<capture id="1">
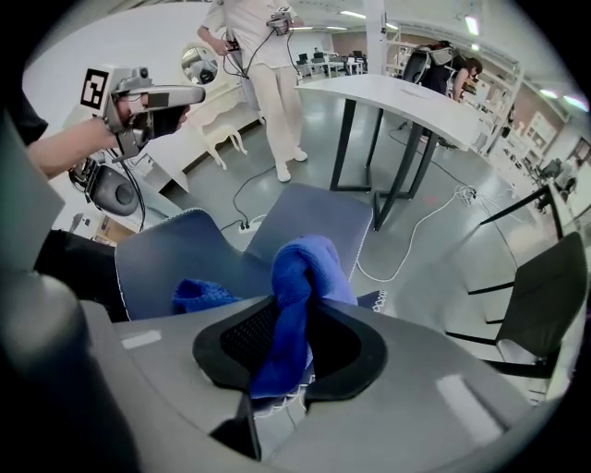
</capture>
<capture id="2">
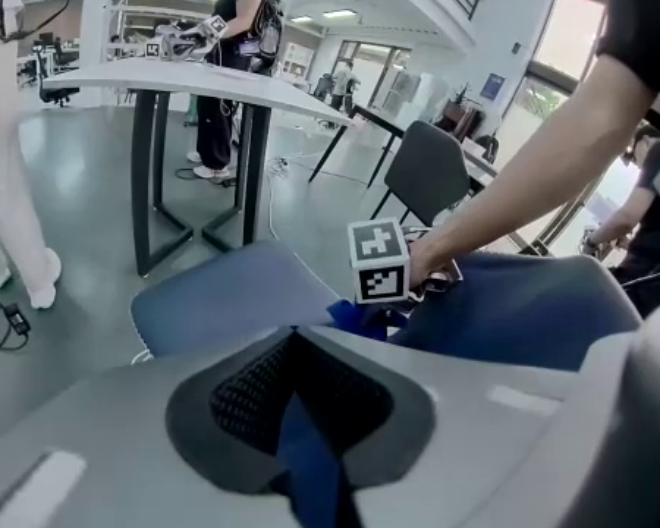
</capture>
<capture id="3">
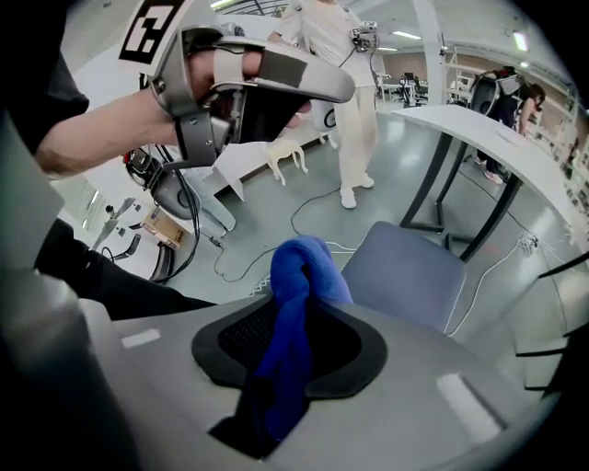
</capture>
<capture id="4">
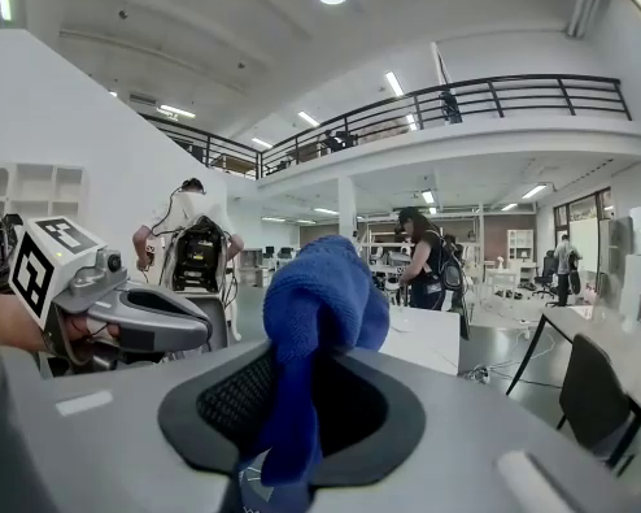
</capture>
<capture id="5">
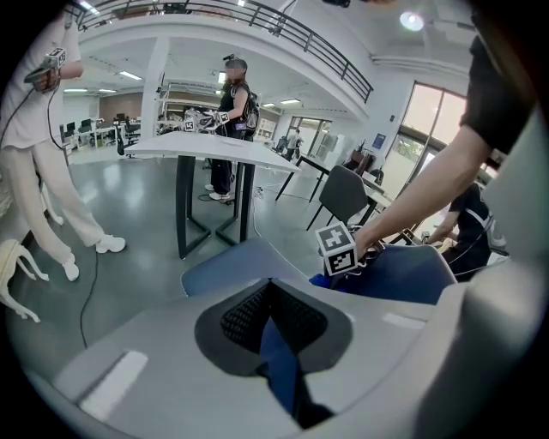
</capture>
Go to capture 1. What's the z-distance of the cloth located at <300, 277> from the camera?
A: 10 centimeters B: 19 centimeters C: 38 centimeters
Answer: A: 10 centimeters
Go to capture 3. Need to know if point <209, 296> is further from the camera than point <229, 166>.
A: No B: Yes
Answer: A: No
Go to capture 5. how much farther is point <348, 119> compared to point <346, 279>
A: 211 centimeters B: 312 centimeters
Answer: B: 312 centimeters
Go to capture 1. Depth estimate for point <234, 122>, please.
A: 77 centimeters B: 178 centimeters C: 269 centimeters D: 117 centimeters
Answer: B: 178 centimeters
